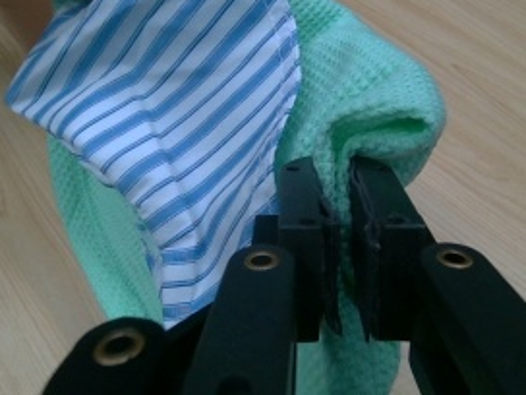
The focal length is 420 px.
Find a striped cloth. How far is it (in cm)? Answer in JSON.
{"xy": [157, 80], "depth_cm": 13.2}
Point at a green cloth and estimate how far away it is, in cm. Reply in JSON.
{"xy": [370, 113], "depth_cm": 9.6}
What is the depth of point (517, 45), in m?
0.33
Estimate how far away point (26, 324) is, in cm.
20.2
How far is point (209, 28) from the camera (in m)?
0.12
